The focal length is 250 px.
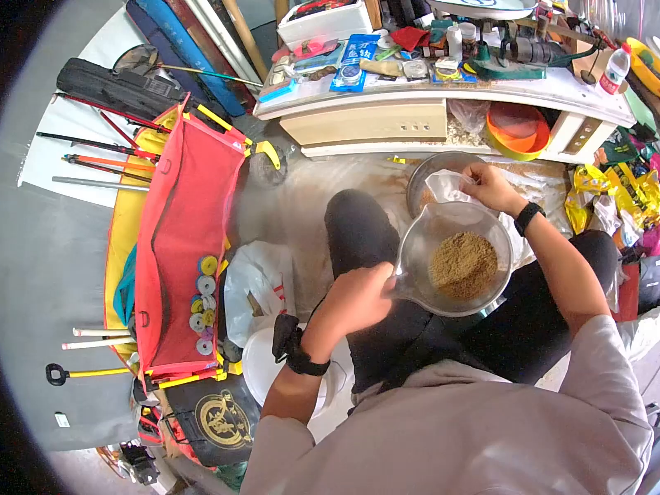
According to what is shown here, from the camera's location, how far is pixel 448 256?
39.6 centimetres

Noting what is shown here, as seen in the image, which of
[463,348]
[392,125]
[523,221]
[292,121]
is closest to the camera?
[523,221]

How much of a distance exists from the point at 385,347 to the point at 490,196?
31.7cm

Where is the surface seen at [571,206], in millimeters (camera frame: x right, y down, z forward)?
(913, -156, 622)

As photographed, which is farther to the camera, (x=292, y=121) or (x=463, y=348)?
(x=292, y=121)

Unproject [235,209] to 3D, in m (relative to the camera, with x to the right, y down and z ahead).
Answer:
(-0.539, -0.211, 1.348)

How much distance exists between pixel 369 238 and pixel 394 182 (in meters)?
0.558

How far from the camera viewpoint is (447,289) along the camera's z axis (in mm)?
386

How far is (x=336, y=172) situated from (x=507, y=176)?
2.416 feet

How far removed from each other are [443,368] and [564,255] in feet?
0.881

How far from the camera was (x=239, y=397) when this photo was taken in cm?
96.1

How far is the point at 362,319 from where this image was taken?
1.069ft

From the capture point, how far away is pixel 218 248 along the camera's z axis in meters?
0.826

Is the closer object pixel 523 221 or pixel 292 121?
pixel 523 221

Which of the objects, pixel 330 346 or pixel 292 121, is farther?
pixel 292 121

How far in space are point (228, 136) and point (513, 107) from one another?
3.423 ft

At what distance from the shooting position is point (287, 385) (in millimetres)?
315

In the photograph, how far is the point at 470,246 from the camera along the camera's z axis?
0.367 m

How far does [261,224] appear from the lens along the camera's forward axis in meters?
1.265

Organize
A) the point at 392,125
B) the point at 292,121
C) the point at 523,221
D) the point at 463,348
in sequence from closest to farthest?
1. the point at 523,221
2. the point at 463,348
3. the point at 392,125
4. the point at 292,121

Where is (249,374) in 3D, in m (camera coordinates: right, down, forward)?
(-0.275, 0.408, 0.719)

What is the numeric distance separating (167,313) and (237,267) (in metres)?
0.373

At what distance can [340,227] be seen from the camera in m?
0.491
